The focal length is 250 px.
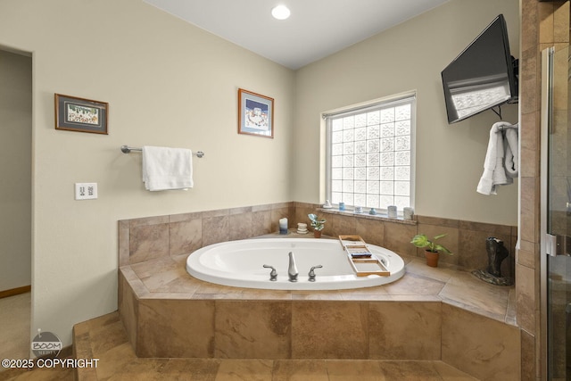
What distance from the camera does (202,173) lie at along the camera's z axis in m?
2.43

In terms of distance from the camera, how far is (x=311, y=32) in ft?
7.96

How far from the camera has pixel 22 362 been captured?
160 centimetres

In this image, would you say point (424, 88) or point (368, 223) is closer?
point (424, 88)

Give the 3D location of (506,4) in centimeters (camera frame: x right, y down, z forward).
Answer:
(155, -130, 174)

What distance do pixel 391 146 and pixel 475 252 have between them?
45.6 inches

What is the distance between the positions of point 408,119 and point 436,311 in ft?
5.56

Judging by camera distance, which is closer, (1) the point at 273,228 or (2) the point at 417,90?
(2) the point at 417,90

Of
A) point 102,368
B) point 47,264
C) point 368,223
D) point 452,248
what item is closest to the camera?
point 102,368

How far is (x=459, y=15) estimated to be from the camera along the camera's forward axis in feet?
6.40

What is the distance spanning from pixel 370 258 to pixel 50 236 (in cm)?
232

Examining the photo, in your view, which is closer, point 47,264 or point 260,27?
point 47,264

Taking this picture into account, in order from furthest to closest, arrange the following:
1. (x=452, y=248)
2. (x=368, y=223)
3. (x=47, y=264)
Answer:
1. (x=368, y=223)
2. (x=452, y=248)
3. (x=47, y=264)

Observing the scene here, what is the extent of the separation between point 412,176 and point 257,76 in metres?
1.99

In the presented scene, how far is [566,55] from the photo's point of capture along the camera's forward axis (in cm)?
108

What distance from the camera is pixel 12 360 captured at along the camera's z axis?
63.2 inches

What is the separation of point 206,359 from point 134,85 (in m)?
2.05

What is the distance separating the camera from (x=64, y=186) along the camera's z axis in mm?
1700

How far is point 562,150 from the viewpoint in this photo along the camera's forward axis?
1.11 metres

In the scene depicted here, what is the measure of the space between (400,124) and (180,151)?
207 centimetres

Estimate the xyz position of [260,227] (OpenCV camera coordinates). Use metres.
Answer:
(-0.30, 0.43, 2.92)

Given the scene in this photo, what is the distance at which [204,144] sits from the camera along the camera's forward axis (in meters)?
2.43

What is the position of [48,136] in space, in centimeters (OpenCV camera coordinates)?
(-156, -35, 164)
